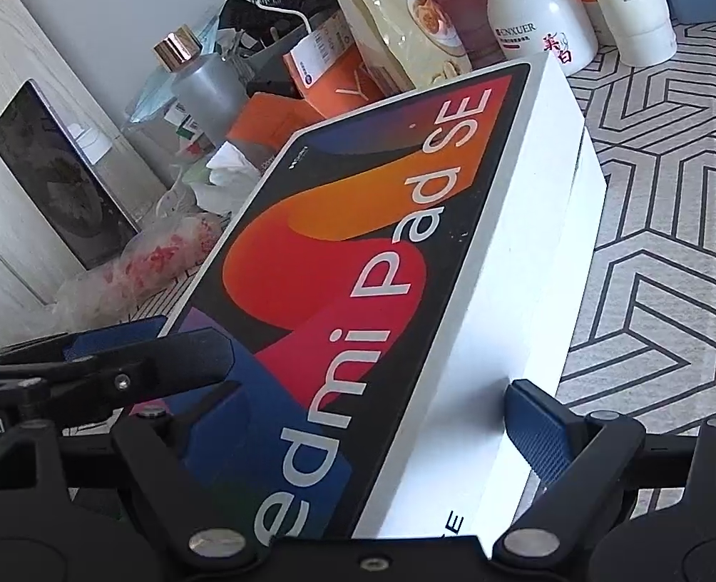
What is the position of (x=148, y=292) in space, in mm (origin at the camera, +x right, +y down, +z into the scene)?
(-206, 3, 495)

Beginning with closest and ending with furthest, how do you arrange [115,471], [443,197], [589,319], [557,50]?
[115,471] → [443,197] → [589,319] → [557,50]

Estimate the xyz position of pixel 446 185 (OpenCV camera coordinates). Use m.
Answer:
(0.029, -0.034, 0.168)

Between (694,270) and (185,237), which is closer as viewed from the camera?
(694,270)

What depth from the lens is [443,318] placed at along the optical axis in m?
0.134

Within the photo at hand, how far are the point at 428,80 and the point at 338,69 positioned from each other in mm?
102

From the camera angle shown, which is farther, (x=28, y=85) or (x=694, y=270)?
(x=28, y=85)

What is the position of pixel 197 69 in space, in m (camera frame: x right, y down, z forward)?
(-0.144, -0.196, 0.430)

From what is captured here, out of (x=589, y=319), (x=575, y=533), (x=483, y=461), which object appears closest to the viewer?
(x=575, y=533)

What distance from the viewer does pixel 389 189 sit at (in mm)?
186

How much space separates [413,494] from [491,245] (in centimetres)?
6.8

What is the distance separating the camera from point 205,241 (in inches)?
18.86

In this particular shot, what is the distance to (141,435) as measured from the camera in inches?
3.34

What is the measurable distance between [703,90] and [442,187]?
0.228 metres

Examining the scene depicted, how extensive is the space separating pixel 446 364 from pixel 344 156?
12.4cm

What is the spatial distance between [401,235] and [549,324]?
0.201 ft

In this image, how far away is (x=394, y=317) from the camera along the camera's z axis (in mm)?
145

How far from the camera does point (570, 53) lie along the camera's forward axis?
1.128 feet

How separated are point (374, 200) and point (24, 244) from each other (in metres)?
0.990

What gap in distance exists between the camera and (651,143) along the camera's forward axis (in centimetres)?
26.1

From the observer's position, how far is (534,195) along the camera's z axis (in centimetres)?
16.1

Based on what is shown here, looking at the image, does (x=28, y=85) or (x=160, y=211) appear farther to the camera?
(x=160, y=211)

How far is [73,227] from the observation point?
58.8 centimetres
